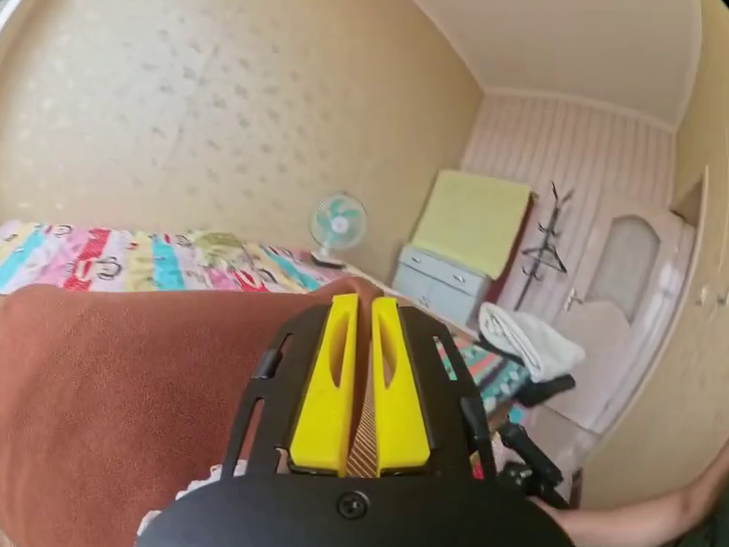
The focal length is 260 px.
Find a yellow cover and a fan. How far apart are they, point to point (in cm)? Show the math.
Yellow cover: pixel (474, 222), depth ≈ 265.9 cm
Fan: pixel (338, 222), depth ≈ 192.0 cm
Gap across the image ≈ 142.2 cm
Depth gap = 265.9 - 192.0 = 73.9 cm
Total distance = √(gap across the image² + depth gap²) = √(142.2² + 73.9²) = 160.3 cm
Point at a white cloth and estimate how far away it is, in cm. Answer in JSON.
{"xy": [543, 348], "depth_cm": 87.8}
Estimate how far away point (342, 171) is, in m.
2.16
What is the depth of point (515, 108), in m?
2.54
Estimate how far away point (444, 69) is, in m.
2.26
